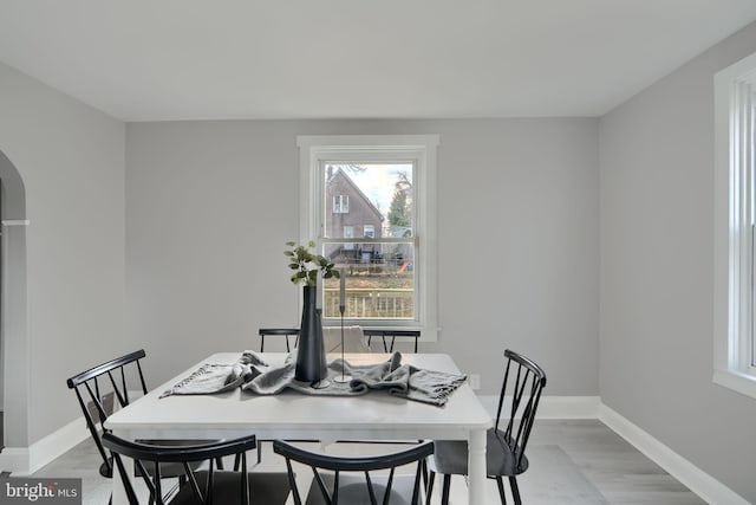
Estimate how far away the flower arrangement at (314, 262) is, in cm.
192.6
